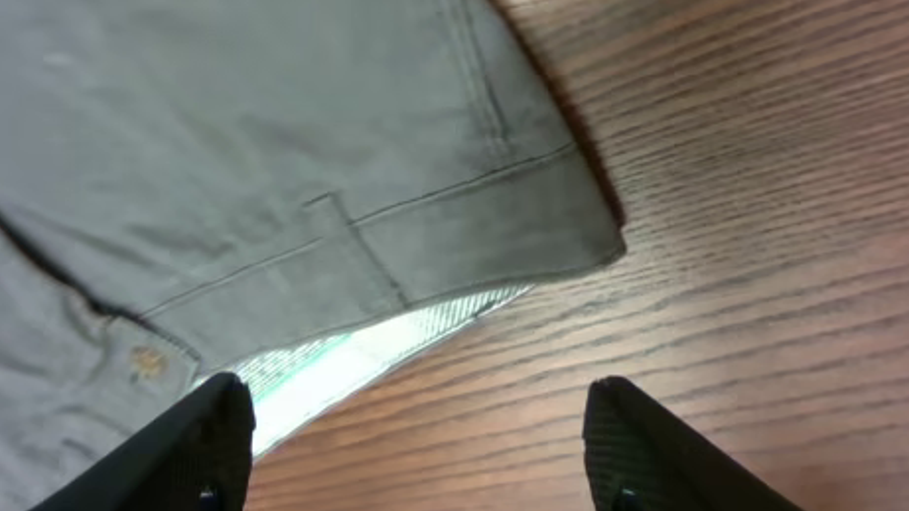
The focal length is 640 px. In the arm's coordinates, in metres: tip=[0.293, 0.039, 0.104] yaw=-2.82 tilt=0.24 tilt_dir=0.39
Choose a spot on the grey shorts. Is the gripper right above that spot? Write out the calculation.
Grey shorts: pixel (182, 139)
Spot straight below the gripper: (507, 138)
Offset right in the picture: about -0.117 m
Offset up in the picture: about -0.015 m
Picture right, in the arm's axes = (cos(yaw), sin(yaw)) = (cos(-2.82), sin(-2.82)) = (-0.949, -0.316)
Picture up, in the arm's axes = (-sin(yaw), cos(yaw)) = (0.316, -0.949)
Move = offset right * picture right + offset up * picture up = -0.117 * (-0.949, -0.316) + (-0.015) * (0.316, -0.949) = (0.106, 0.051) m
Target = tip + move = (0.293, 0.039) + (0.106, 0.051) = (0.399, 0.090) m
Distance to move = sqrt(0.106^2 + 0.051^2) = 0.118 m
Lined up (within 0.02 m)? 0.118 >= 0.02, so no
